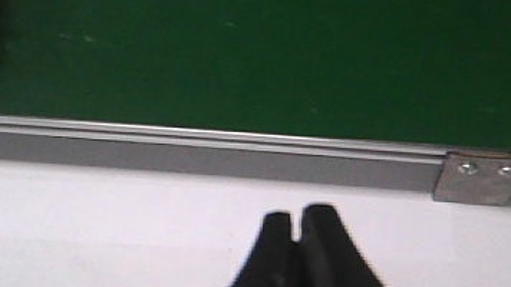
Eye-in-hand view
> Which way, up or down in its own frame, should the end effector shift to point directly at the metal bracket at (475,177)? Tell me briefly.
The gripper should go down.
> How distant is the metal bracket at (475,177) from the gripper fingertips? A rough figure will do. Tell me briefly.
199 mm in a straight line.
